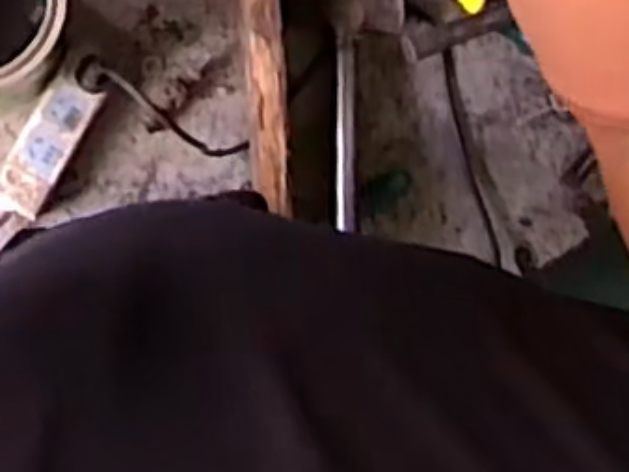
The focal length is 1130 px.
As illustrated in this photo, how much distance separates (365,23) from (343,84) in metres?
0.064

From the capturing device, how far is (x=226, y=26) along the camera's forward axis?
3.521 ft

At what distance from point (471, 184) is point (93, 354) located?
81.0cm

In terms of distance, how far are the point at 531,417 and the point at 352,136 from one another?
2.555 feet

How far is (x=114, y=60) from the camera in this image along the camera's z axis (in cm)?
105.4

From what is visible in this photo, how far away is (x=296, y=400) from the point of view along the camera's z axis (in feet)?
1.017

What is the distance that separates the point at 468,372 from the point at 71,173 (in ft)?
2.569

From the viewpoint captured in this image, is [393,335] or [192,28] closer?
[393,335]

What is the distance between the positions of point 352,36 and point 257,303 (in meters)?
0.723

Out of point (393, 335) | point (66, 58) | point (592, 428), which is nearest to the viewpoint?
point (592, 428)

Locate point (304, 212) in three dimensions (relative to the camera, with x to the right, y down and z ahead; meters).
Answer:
(-0.010, -0.022, 1.067)

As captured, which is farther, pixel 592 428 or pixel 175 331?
pixel 175 331

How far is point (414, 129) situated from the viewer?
3.654ft

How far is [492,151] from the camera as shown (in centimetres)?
112.9

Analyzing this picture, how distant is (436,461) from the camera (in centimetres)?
29.0

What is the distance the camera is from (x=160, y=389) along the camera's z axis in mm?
324

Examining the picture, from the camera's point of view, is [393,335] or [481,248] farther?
[481,248]

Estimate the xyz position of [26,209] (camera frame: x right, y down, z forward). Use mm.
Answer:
(-262, -24, 1021)

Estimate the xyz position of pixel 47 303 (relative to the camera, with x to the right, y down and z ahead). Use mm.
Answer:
(-95, 24, 400)

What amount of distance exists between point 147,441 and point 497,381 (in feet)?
0.313

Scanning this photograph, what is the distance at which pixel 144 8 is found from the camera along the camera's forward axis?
106.4 centimetres

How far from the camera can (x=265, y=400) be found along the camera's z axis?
0.312 meters

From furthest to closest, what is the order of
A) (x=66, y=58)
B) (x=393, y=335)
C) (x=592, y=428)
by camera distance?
(x=66, y=58), (x=393, y=335), (x=592, y=428)
